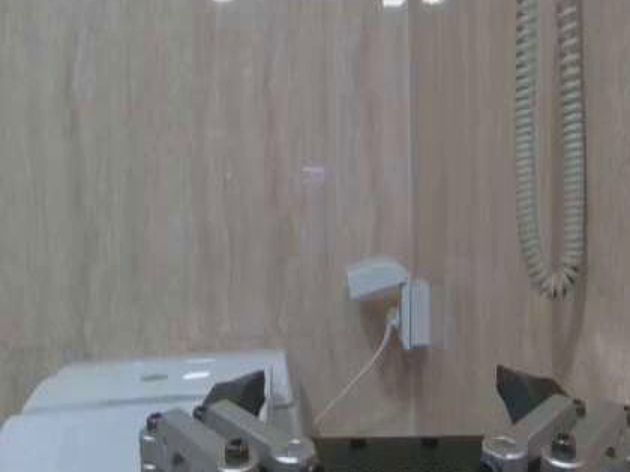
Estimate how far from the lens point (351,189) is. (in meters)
0.965
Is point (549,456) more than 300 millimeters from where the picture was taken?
no
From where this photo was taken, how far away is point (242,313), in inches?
37.7
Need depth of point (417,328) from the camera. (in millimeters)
817
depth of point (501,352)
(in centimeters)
48.3
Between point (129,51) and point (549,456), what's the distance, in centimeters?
101.1
